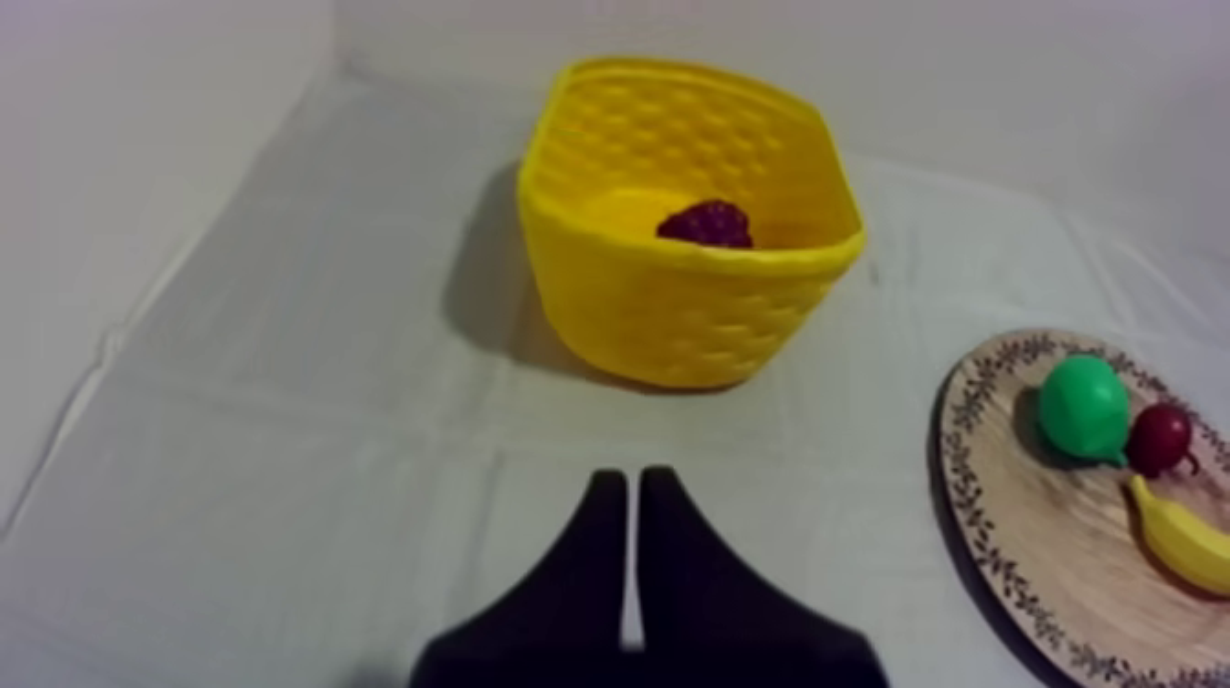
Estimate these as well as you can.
Looking at the yellow basket located at (x=687, y=311), how wide is it? Round it.
Answer:
18 centimetres
Using depth, how far is the desk located at (x=275, y=421) from the yellow basket located at (x=687, y=311)? Round it.
Answer:
Straight line: 24 centimetres.
What's nearer the camera in this picture, the yellow toy banana located at (x=1181, y=535) or the small red fruit located at (x=1161, y=440)?
Answer:
That's the yellow toy banana.
